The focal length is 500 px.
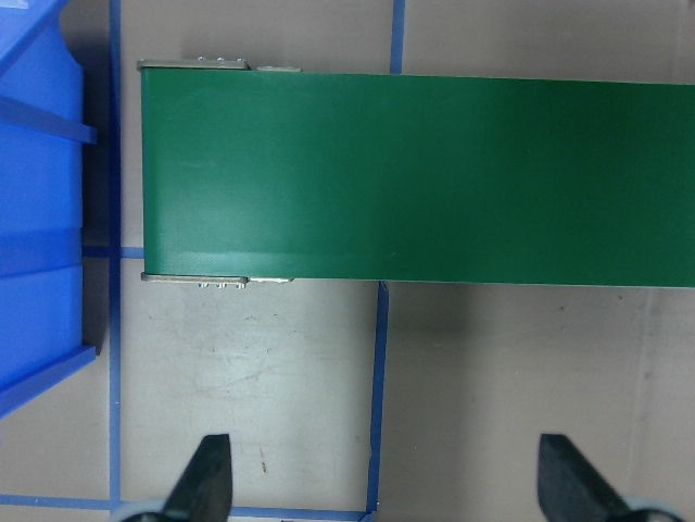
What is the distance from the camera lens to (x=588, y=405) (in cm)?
46.3

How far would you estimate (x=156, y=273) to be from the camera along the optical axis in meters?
0.38

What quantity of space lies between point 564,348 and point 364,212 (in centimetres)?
23.2

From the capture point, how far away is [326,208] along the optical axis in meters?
0.38

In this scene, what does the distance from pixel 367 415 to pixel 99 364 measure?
248 mm

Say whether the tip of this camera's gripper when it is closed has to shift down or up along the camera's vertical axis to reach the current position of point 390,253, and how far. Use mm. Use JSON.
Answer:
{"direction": "up", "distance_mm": 64}

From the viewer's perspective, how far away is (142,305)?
45.1cm

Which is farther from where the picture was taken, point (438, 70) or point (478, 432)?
point (478, 432)

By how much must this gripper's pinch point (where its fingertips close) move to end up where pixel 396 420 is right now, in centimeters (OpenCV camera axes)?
(3.0, 8.7, 30.4)

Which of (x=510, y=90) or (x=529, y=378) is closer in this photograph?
(x=510, y=90)

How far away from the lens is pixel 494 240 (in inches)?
14.93

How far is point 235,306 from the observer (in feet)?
1.48

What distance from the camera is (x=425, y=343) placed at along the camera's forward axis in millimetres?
456

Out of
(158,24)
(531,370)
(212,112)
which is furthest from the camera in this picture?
(531,370)

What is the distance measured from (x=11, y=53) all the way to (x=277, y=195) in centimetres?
18.8

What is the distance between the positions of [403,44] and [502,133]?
0.412ft

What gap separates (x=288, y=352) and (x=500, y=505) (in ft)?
0.81

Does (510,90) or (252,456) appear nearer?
(510,90)

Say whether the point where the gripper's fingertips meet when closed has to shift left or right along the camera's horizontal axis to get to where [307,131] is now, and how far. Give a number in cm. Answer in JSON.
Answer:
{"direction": "left", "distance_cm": 4.4}

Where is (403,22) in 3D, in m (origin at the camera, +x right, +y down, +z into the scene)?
(0.045, -0.204, 0.426)

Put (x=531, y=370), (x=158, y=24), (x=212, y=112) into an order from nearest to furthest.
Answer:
(x=212, y=112) → (x=158, y=24) → (x=531, y=370)

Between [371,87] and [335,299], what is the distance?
184 millimetres

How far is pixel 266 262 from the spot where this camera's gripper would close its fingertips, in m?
0.24

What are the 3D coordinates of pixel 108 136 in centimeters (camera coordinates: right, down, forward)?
(-20.9, -10.9, 43.4)

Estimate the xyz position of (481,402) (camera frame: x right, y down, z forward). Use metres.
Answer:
(0.121, 0.128, 0.463)

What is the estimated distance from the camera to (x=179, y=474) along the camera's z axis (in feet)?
1.54

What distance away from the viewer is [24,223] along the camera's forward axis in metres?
0.35
